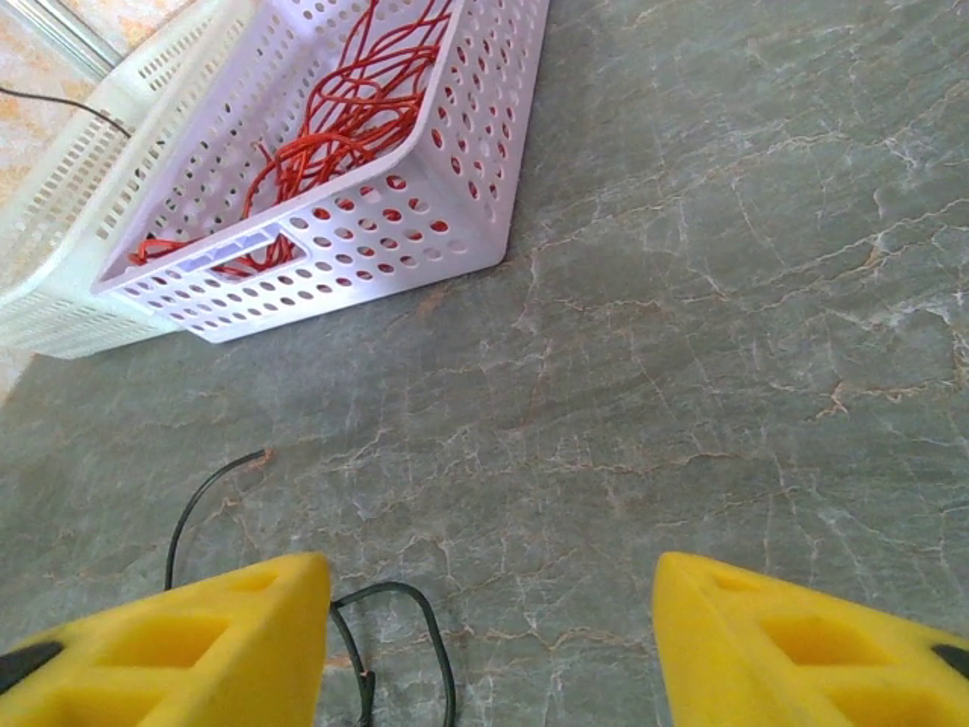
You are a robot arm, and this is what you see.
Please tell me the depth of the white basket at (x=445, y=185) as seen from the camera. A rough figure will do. 25 centimetres
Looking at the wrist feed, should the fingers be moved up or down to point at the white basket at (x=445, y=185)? Up
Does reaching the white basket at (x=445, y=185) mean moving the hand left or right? Left
